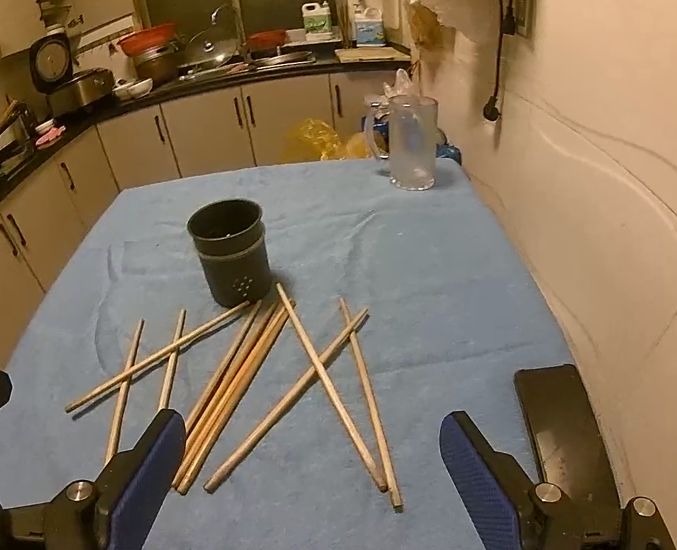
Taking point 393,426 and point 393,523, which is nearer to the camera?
point 393,523

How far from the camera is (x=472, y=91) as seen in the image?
32.40 inches

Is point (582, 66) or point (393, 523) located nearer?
point (393, 523)

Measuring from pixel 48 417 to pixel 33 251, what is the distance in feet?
3.422

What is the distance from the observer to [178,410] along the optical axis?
312 millimetres

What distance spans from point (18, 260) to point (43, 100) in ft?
3.354

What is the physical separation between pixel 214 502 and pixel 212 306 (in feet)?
0.760

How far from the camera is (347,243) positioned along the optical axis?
0.497m

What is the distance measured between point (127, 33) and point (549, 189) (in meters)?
2.155

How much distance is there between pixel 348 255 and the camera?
47.9cm

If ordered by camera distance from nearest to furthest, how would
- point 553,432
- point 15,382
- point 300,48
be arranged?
point 553,432 → point 15,382 → point 300,48

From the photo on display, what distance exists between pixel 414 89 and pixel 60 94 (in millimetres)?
1535

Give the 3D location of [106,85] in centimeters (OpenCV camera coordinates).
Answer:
(-105.8, -93.2, 135.2)

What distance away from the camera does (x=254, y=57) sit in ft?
5.509

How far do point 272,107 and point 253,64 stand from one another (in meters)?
0.279

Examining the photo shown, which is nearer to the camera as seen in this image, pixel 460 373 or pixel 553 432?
pixel 553 432

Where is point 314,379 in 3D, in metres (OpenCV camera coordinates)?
(-0.022, 0.097, 0.337)

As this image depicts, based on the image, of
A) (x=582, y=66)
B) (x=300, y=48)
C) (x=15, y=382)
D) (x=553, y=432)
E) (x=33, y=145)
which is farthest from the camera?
(x=300, y=48)

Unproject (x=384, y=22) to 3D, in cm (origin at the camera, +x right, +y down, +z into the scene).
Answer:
(24.3, -123.2, 150.5)

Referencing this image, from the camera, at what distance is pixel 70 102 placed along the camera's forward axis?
124.7cm

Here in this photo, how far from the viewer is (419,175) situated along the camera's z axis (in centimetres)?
60.0

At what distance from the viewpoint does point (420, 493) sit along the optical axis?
0.248m

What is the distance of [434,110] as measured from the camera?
0.533 meters
